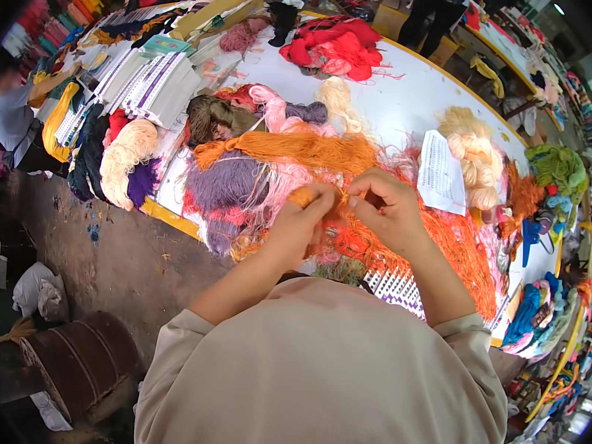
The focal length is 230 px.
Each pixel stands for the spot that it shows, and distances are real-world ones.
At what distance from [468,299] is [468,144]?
2.307 feet

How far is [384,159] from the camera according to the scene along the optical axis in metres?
0.74

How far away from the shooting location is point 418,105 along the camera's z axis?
779 mm

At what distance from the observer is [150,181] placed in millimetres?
692

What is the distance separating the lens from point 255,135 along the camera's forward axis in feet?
1.87

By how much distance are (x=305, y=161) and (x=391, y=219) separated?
44.6 centimetres

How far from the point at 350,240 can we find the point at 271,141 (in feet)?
1.23

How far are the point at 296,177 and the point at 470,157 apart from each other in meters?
0.70

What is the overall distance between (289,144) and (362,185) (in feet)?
1.30

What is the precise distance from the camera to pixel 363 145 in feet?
2.36

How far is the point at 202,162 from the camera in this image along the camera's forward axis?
0.61m

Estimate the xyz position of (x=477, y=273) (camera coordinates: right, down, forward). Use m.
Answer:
(0.734, 0.209, 0.689)

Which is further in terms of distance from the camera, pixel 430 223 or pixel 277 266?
pixel 430 223

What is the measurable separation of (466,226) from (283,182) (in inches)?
27.51

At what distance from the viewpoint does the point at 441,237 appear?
0.68 meters

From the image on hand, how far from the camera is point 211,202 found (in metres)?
0.61

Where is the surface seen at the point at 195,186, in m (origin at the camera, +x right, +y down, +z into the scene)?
(-0.299, -0.105, 0.629)

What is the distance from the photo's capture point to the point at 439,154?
2.239ft

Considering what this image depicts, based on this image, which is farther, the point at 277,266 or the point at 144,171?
the point at 144,171

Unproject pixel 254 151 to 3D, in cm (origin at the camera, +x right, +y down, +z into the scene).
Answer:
(-11.1, -18.5, 57.7)

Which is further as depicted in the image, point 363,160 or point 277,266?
point 363,160
